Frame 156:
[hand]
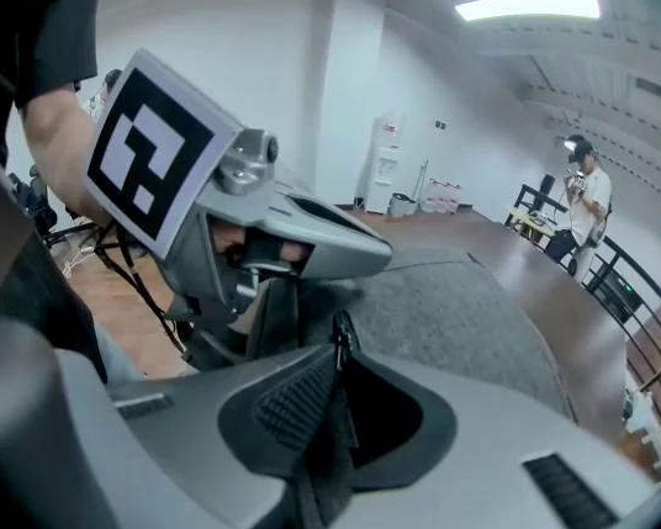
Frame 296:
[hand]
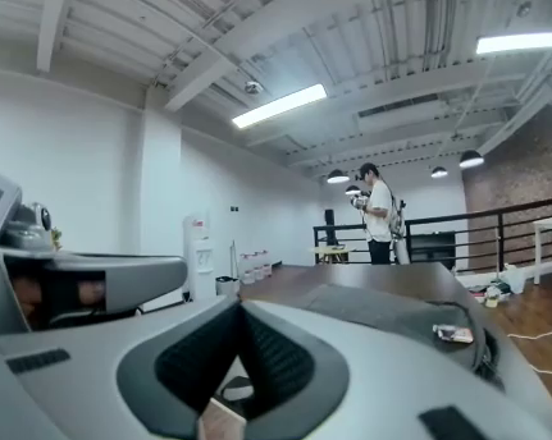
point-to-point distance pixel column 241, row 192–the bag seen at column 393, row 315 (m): 3.43
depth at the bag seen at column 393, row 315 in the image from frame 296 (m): 0.35
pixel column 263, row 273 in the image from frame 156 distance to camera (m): 0.11
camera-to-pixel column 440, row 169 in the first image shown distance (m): 2.49
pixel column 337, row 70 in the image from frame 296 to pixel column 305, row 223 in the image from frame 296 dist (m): 4.30
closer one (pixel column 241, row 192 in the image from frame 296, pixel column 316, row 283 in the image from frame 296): pixel column 316, row 283 in the image from frame 296
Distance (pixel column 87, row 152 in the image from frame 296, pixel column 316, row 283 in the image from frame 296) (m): 2.49
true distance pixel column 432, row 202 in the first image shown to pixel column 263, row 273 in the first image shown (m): 3.20
